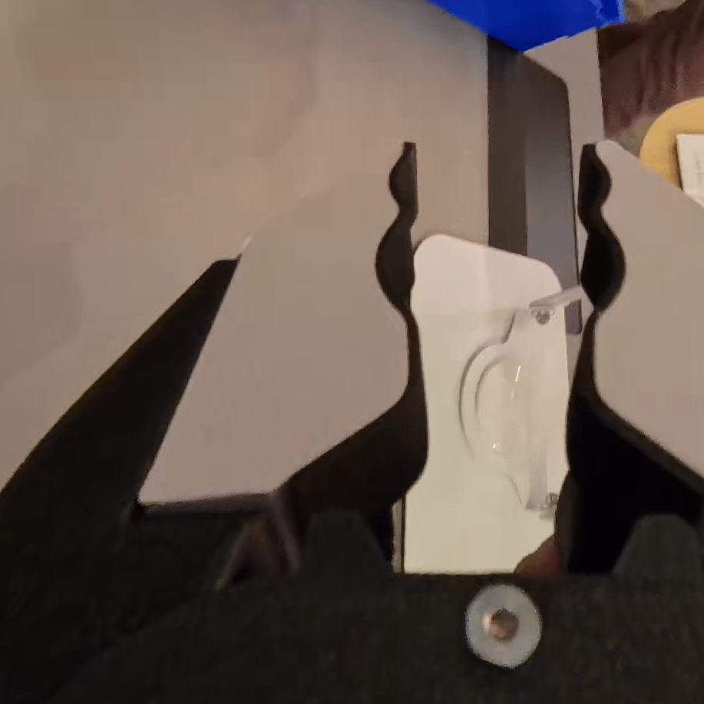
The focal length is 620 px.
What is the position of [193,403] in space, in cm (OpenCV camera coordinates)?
(-1.7, 0.4, 8.0)

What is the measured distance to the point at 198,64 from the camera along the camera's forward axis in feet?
1.101

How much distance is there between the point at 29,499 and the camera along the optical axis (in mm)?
75

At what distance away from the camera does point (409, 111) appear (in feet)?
1.384

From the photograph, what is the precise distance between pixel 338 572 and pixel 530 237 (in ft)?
1.532

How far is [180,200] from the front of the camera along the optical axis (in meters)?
0.329

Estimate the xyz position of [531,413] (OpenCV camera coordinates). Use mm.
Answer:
(134, 42, 458)

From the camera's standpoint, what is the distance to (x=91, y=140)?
307mm

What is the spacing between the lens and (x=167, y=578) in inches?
2.64

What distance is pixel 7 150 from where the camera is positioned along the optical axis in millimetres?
289

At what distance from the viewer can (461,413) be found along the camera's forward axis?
0.423 m

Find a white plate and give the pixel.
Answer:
(479, 379)

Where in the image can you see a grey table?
(1, 20)
